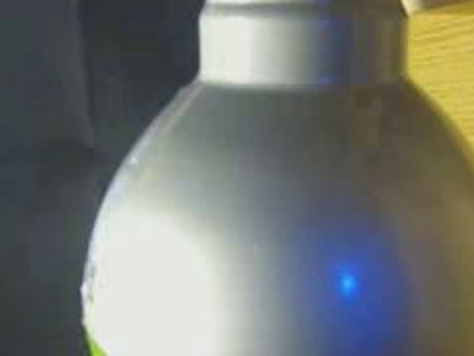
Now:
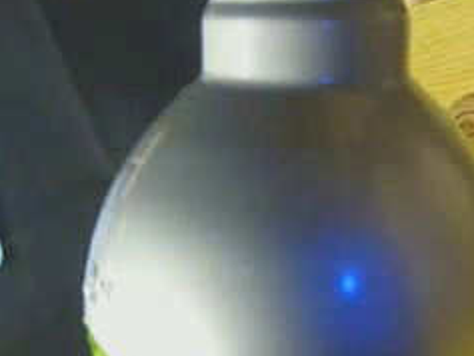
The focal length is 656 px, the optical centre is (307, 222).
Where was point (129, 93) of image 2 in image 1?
[130, 63]
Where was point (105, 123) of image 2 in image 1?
[98, 86]
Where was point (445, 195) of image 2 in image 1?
moved
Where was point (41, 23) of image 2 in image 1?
out of view
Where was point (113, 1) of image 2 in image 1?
out of view
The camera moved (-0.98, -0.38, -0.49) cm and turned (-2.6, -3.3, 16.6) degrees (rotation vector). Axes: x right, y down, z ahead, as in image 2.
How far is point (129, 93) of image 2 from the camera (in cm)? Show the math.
Match in image 1: (130, 63)
Lens distortion: too large to triangulate
Estimated depth ≈ 70.7 cm
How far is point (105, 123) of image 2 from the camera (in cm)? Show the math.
Match in image 1: (98, 86)
Lens distortion: too large to triangulate
Estimated depth ≈ 70.6 cm
